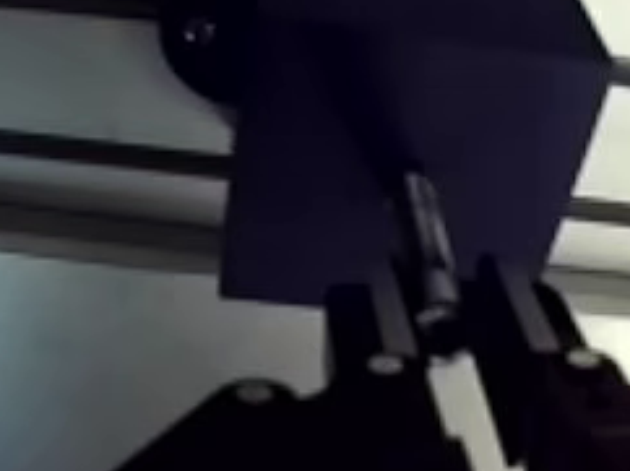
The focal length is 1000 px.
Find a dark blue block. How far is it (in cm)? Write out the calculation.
Location: (423, 61)
Opposite edges: (239, 97), (595, 117)
Size in pixels = sqrt((595 - 239)^2 + (117 - 97)^2) = 357 px
True size: about 7.4 cm
Distance from the camera = focal length * true size / size in pixels = 1000 * 7.4 / 357 = 20.7 cm
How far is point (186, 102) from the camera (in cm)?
28.3
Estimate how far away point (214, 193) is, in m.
0.305
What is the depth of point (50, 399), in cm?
34.8
